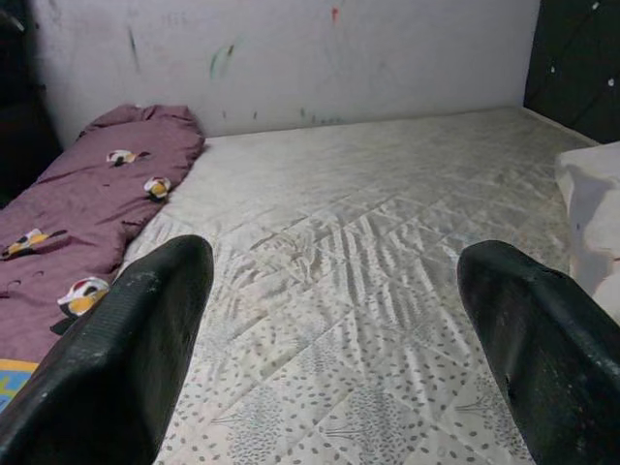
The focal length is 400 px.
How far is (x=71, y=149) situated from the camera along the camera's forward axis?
4.289ft

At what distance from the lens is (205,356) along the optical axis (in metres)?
0.569

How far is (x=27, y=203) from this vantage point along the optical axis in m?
1.067

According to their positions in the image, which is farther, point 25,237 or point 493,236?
point 25,237

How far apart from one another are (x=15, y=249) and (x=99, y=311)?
996 millimetres

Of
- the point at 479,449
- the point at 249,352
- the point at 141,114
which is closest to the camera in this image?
the point at 479,449

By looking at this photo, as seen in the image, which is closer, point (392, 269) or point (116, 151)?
point (392, 269)

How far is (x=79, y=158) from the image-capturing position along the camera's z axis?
1244 mm

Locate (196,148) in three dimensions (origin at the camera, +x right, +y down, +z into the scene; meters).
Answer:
(-0.387, -0.276, 1.308)

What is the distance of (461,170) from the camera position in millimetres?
1033

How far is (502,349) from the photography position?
0.278ft

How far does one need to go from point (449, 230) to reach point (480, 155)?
425mm

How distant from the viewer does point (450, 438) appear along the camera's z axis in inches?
17.06

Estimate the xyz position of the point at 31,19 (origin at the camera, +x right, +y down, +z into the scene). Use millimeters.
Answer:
(-941, -710, 1322)

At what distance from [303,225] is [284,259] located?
0.127 metres

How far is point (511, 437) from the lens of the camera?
428mm

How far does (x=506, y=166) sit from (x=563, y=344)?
3.553 ft

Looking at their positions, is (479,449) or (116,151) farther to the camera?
(116,151)

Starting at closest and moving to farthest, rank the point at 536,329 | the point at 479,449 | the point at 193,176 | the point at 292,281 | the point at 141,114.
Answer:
the point at 536,329, the point at 479,449, the point at 292,281, the point at 193,176, the point at 141,114

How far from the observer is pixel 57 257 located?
805 millimetres

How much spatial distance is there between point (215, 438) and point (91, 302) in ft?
1.193

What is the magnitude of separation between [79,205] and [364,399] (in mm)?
892

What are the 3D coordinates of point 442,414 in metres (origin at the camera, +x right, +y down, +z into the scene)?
(0.151, 0.213, 0.458)
